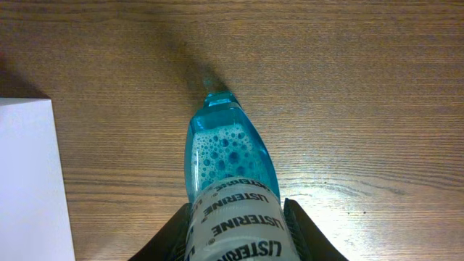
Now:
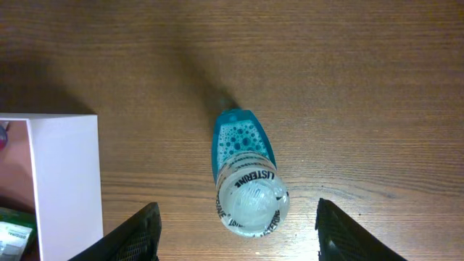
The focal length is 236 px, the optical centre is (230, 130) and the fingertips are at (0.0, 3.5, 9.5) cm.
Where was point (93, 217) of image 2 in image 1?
[55, 226]
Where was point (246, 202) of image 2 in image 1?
out of view
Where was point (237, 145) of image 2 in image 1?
[220, 163]
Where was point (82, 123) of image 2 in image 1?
[32, 110]
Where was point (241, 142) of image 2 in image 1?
[227, 159]
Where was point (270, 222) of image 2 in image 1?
out of view
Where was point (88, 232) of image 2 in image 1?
[51, 247]
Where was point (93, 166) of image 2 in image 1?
[51, 164]
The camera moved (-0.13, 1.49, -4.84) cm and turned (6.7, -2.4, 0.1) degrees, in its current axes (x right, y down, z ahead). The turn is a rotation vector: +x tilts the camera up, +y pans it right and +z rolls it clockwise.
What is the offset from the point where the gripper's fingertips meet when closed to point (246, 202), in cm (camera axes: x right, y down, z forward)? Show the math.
In image 1: out of view, so can't triangulate
Estimated depth ≈ 9.8 cm
Right of the camera = (x − centre x) × depth / focal length = (246 − 230) × 9.8 / 236 = 0.7 cm
Down from the camera = (y − centre y) × depth / focal length = (202 − 130) × 9.8 / 236 = 3.0 cm
From the fingertips = (right, down, depth) − fingertips = (0.7, 3.0, 9.8) − (0.0, 3.5, 9.5) = (0.7, -0.5, 0.3) cm
Is that point where the fingertips would close? yes
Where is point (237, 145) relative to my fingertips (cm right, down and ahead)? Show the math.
In image 1: (220, 163)
Lens distortion: small
Without the rotation = (220, 163) rotated by (-6.7, 2.4, -0.1) degrees = (230, 192)
Disparity in y = 192 − 145 = 47 px
Pixels from centre = 192 − 130 = 62 px
Depth = (focal length × move down − pixels from centre × move ahead) / disparity = (236 × 1.49 − 62 × (-4.84)) / 47 = (351.64 − (-300.08)) / 47 = 651.72 / 47 = 13.9 cm
Right of the camera = (x − centre x) × depth / focal length = (237 − 230) × 13.9 / 236 = 0.4 cm
Down from the camera = (y − centre y) × depth / focal length = (145 − 130) × 13.9 / 236 = 0.9 cm
From the fingertips = (right, down, depth) − fingertips = (0.4, 0.9, 13.9) − (0.0, 3.5, 9.5) = (0.4, -2.6, 4.4) cm
Is that point where the fingertips would close? no
